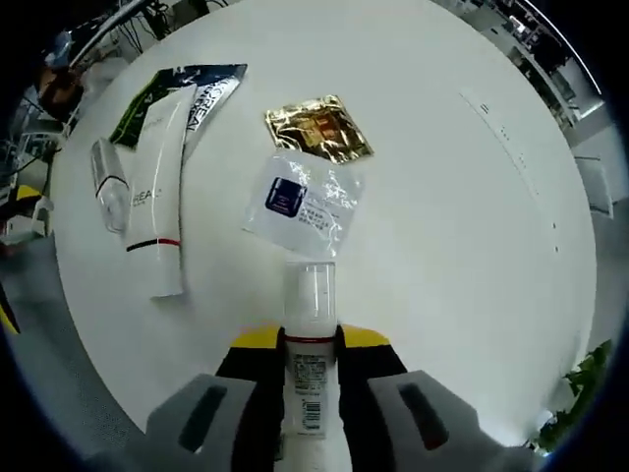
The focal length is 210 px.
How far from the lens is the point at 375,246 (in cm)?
13.3

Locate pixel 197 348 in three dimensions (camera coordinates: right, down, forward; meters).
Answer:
(-0.085, 0.084, 0.121)

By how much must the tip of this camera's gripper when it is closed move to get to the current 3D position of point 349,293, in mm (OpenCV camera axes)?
(13, -19, 2)

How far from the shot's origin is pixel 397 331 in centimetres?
12.6

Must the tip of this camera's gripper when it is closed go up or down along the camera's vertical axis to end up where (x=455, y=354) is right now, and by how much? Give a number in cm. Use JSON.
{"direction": "down", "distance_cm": 4.5}

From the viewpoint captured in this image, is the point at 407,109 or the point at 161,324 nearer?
the point at 161,324

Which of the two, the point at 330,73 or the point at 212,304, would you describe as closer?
the point at 212,304

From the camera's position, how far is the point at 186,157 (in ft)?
0.45

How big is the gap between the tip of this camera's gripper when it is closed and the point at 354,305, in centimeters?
2.0

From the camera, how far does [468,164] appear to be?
144mm

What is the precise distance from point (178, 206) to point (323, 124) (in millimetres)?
121

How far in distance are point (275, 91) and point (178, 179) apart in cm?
11.0

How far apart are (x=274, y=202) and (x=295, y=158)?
3.4 cm

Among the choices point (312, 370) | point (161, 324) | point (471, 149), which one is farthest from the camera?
point (471, 149)

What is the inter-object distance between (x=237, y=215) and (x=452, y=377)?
0.739 ft

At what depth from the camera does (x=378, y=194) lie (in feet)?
0.45

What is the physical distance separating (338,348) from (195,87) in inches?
9.43

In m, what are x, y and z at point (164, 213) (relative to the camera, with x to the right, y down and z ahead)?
(-0.093, -0.014, 0.107)

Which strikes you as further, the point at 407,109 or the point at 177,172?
the point at 407,109

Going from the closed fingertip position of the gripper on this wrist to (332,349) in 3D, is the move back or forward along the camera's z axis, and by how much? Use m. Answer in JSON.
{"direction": "back", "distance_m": 0.031}

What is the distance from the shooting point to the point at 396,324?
127mm

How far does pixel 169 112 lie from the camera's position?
0.417ft

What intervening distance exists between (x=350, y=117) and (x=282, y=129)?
0.06 meters

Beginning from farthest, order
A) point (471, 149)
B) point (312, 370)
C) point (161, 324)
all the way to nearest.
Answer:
point (471, 149), point (161, 324), point (312, 370)

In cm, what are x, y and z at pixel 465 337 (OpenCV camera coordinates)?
(13.1, 8.7, 12.6)

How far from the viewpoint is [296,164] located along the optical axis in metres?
0.14

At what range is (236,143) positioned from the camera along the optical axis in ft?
0.46
